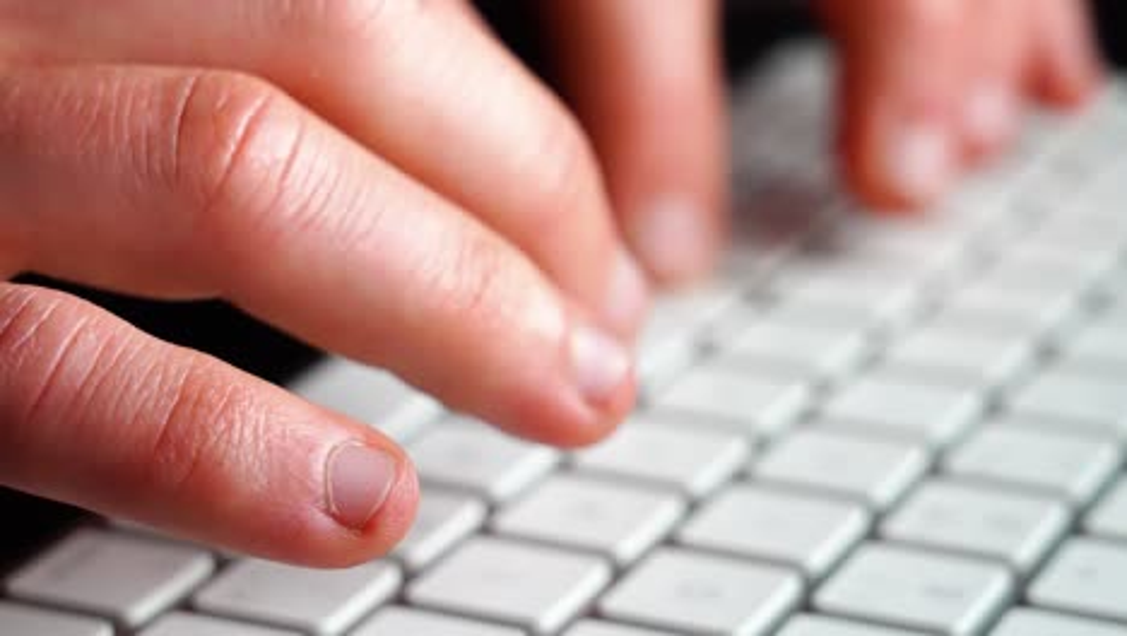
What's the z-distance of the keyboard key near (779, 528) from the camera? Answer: The depth is 29.3 cm.
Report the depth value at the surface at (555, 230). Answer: Somewhere near 30.5 cm.
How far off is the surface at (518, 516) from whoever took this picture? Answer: It's about 29.5 cm away.
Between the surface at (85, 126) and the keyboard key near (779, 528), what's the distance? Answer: I'd say 8.1 cm.
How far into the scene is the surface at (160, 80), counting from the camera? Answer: The surface at (160, 80) sits about 27.9 cm away.
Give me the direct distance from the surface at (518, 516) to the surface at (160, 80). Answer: I'd say 5.8 cm.
